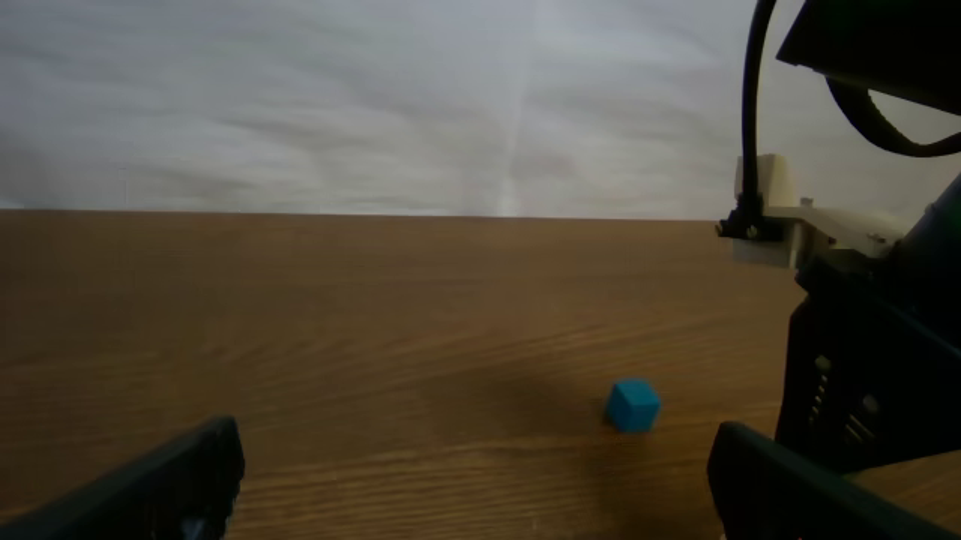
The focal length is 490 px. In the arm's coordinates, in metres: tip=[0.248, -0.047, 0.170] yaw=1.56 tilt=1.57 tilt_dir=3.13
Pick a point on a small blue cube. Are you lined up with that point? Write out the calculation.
Small blue cube: at (634, 405)
Spot straight below the gripper: below the picture
Gap right in the picture ≈ 0.127 m
Gap up in the picture ≈ 0.203 m
Picture right, in the arm's axes = (cos(yaw), sin(yaw)) = (cos(1.56), sin(1.56)) = (0.011, 1.000)
Picture up, in the arm's axes = (-sin(yaw), cos(yaw)) = (-1.000, 0.011)
Move = gap right × picture right + gap up × picture up = 0.127 × (0.011, 1.000) + 0.203 × (-1.000, 0.011) = (-0.202, 0.129) m
Goal = tip + move = (0.248, -0.047) + (-0.202, 0.129) = (0.046, 0.082) m
Length of the move = √((-0.202)² + 0.129²) = 0.240 m
Lined up (within 0.02 m)? 0.240 ≥ 0.02, so no
